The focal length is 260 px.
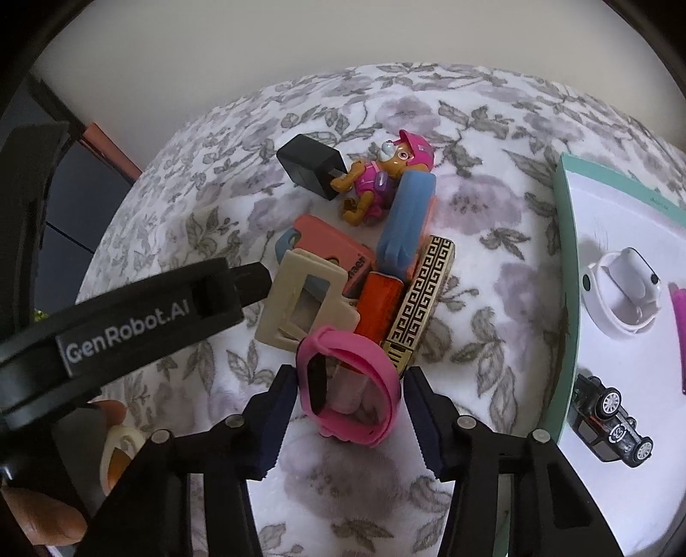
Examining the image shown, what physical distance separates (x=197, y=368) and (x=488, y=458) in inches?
8.05

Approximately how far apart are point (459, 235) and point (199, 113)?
2.572ft

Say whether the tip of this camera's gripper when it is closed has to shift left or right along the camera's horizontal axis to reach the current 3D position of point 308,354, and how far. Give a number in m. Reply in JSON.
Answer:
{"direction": "left", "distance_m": 0.018}

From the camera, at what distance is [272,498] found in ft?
0.43

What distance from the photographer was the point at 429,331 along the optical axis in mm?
140

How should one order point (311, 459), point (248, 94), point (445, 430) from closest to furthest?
point (445, 430) → point (311, 459) → point (248, 94)

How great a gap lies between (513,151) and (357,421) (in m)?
0.23

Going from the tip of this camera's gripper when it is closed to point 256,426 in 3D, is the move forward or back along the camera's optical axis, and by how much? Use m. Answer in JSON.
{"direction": "back", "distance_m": 0.053}

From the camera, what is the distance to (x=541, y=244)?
0.13 metres

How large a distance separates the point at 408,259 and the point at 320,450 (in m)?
0.12

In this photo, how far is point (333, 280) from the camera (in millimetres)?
127

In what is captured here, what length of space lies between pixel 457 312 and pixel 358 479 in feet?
0.36

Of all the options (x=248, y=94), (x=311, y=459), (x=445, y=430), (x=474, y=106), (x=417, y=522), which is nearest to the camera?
(x=445, y=430)

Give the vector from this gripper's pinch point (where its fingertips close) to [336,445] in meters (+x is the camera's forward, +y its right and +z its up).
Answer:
(0.004, -0.007, -0.044)

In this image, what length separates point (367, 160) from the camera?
20.2 centimetres

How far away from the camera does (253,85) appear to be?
1.320ft

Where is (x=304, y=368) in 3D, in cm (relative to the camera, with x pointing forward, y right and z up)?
(11.6, -2.0, -3.0)

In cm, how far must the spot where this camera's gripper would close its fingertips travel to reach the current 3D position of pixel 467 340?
6.5

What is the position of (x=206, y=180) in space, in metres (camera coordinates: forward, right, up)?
(0.294, -0.193, 0.166)

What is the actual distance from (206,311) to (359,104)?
297mm

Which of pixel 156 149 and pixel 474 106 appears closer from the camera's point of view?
pixel 474 106

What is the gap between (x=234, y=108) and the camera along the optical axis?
0.40 meters

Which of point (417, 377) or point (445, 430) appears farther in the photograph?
point (417, 377)

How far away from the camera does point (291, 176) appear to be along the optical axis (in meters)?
0.21

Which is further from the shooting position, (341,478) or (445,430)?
(341,478)

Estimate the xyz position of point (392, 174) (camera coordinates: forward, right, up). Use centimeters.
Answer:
(16.1, 3.0, 8.6)

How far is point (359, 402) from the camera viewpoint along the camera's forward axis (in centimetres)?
13.4
